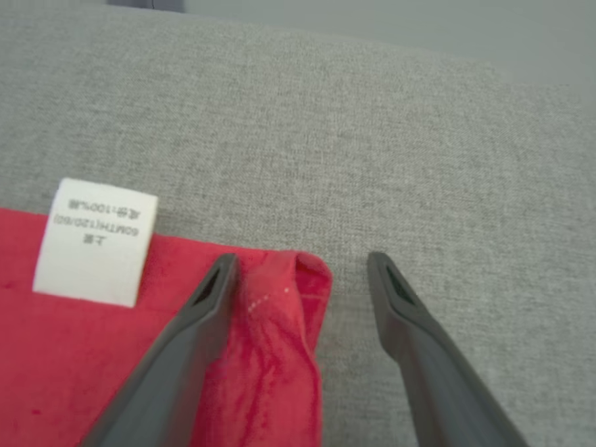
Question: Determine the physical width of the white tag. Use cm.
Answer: 2.6 centimeters

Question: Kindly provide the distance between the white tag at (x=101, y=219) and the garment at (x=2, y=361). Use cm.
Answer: 4.5 centimeters

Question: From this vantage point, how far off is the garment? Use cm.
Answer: 8.3 centimeters

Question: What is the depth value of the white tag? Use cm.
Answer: 8.6 centimeters

